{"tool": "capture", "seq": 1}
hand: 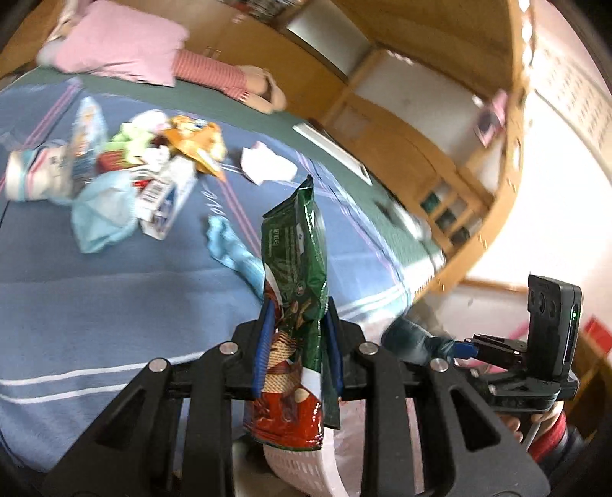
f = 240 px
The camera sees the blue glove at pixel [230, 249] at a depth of 10.6 in.
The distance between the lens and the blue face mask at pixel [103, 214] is 5.6 in.
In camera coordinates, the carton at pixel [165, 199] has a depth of 8.3 in.
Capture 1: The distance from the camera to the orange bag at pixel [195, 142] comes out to 10.6 in.
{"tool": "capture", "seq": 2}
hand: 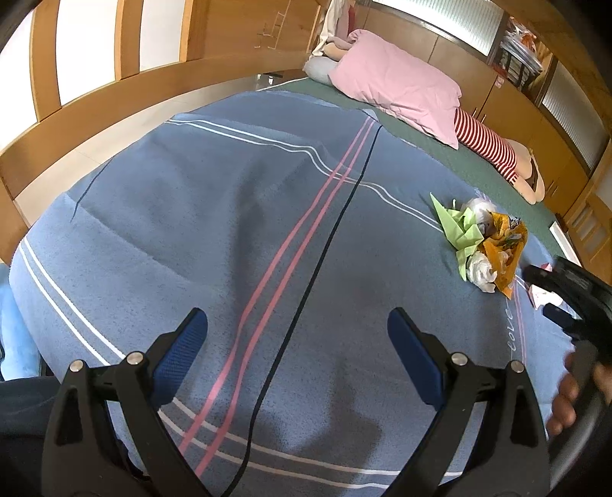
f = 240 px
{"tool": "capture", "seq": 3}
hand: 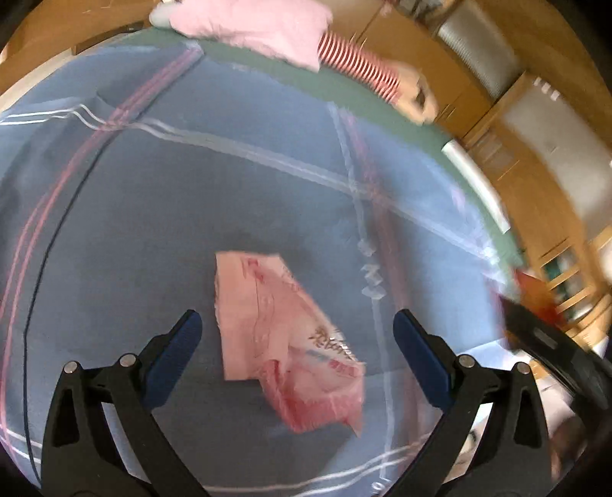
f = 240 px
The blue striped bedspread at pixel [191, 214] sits 6.8 in from the camera.
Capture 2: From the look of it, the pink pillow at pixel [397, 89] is 23.3 in from the camera.
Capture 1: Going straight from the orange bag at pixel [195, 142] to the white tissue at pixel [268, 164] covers 7.5 in.
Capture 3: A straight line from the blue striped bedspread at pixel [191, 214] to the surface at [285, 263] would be 3.4 in long.
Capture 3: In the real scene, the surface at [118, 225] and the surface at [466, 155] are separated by 68.7 in, point to point.
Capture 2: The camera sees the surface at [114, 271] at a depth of 6.0 in.
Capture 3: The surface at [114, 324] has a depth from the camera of 4.3 in.
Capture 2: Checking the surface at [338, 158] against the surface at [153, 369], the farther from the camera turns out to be the surface at [338, 158].
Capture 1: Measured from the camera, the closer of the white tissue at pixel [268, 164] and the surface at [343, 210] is the white tissue at pixel [268, 164].
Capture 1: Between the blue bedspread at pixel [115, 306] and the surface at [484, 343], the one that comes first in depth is the blue bedspread at pixel [115, 306].
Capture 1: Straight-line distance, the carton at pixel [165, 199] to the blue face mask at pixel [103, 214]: 3.0 in.
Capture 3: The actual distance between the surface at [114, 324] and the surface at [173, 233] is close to 3.2 in.
